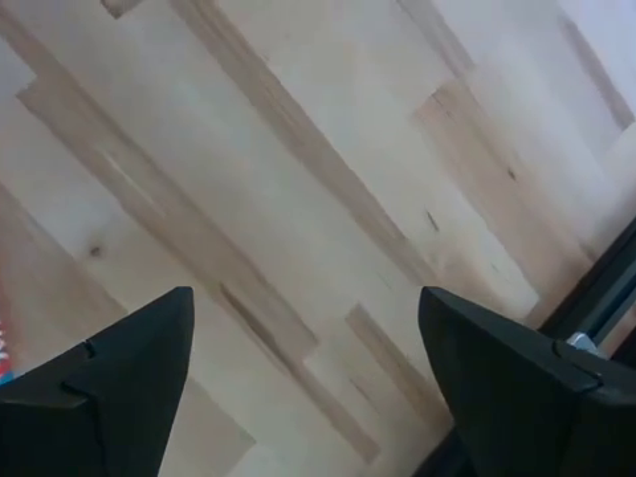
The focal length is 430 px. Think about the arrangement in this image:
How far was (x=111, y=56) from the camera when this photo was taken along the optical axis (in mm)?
190

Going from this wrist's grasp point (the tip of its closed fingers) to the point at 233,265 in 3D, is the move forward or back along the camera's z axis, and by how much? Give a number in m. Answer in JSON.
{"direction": "forward", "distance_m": 0.102}

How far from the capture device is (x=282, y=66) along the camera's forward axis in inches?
8.55

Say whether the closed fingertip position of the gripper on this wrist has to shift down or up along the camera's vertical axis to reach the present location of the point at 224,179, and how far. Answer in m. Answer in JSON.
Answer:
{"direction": "up", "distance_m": 0.048}

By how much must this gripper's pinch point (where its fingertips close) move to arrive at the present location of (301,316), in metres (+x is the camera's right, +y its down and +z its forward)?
(-0.010, 0.021, 0.114)

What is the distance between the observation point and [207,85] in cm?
20.4

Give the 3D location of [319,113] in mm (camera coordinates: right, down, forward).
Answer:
(0, -65, 224)

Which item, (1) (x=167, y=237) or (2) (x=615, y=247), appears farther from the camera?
(2) (x=615, y=247)

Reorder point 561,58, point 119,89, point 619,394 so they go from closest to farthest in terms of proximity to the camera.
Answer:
point 619,394
point 119,89
point 561,58

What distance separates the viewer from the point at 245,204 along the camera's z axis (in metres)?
0.213

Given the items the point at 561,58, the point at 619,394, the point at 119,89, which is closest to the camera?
the point at 619,394

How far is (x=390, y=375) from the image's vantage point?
0.243 m

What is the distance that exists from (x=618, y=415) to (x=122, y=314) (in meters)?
0.188

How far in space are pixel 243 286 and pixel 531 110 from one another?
0.663ft

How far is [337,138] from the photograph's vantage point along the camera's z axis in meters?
0.228

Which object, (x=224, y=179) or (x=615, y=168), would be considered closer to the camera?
(x=224, y=179)

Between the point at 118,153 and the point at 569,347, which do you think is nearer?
the point at 569,347

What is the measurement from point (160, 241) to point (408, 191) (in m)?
0.135

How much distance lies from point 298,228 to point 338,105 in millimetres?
68

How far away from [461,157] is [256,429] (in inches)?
7.38

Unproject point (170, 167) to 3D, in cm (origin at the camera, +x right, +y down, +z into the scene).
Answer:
(-7.1, -3.4, 20.0)

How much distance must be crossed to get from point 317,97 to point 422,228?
0.302 ft

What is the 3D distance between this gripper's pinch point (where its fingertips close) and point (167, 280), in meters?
0.117

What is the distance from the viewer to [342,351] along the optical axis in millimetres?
232

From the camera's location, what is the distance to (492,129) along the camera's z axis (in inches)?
10.26

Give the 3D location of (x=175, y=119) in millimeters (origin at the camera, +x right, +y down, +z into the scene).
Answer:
(-68, -57, 200)

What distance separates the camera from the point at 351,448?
0.776 ft
